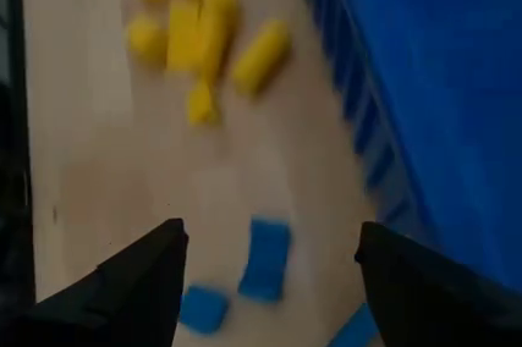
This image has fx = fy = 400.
<question>Identify whether the blue bin seen at column 477, row 65 is left or right of the gripper in the image.</question>
<answer>Right, as far as I can tell.</answer>
<question>Identify whether the blue block seen at column 205, row 303 is left or right of the gripper in the image.</question>
<answer>Left, as far as I can tell.</answer>
<question>Figure out if the end effector must move up or down in its own image frame to point at the blue bin seen at column 477, row 65.</question>
<answer>The answer is up.</answer>
